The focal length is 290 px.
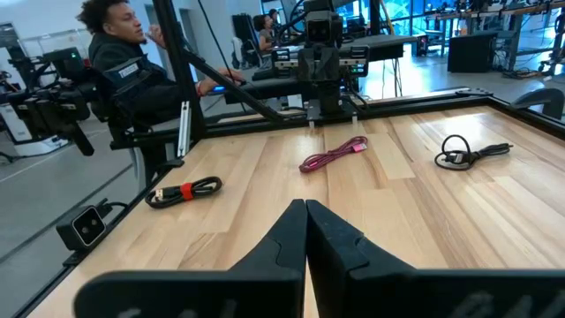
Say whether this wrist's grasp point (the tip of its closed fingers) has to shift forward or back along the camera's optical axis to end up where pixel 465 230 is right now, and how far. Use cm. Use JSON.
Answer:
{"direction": "forward", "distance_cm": 22.0}

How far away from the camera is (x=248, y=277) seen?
0.113 ft

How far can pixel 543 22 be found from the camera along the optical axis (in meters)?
3.714

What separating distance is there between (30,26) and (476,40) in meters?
5.942

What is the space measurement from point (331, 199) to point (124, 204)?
1.156 feet

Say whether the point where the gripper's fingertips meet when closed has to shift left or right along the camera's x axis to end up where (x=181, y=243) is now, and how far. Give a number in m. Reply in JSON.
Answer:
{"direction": "left", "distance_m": 0.146}

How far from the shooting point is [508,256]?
290 mm

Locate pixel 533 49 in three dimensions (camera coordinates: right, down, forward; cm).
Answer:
(328.5, -145.9, 371.3)

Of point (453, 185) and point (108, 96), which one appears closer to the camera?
point (453, 185)

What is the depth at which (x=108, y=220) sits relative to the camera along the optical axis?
0.479m

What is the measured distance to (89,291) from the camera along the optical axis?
34 mm

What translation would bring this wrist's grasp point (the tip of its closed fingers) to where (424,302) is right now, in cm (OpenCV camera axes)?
(0.8, 0.0, -7.3)

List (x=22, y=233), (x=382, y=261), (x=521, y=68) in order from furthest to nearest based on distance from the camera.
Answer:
(x=521, y=68) → (x=22, y=233) → (x=382, y=261)

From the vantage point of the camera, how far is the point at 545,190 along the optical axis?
1.215ft

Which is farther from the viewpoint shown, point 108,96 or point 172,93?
point 172,93

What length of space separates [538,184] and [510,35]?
4518 mm

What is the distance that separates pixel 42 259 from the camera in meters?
1.761

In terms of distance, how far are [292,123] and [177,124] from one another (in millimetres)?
359

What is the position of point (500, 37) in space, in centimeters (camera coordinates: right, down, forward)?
(287.6, -162.5, 374.7)

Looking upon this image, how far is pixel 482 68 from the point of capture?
3876 millimetres

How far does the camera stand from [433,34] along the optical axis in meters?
4.234

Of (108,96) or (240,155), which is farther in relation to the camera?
(108,96)

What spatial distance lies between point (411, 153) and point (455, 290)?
53.4 centimetres

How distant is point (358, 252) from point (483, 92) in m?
0.854

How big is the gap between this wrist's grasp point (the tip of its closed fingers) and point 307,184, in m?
0.372

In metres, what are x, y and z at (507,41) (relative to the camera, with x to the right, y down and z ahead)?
(2.972, -1.580, 3.751)

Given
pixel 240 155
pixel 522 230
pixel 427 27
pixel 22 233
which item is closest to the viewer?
pixel 522 230
